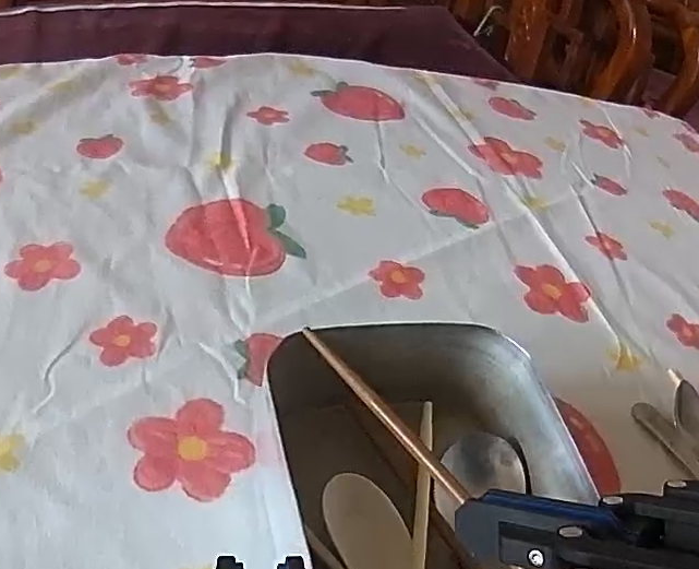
Is the spot at (493, 174) more distant from the camera than 0.3 metres? Write 1 for yes and 0 for no.
Answer:
1
Is the spot at (129, 19) more distant from the camera than 2.5 metres? Write 1 for yes and 0 for no.
Answer:
0
Is the spot at (465, 355) more distant from the camera than 0.72 metres? Write 1 for yes and 0 for no.
Answer:
0
Is the spot at (527, 419) more distant from the camera than 0.5 metres? Write 1 for yes and 0 for no.
Answer:
0
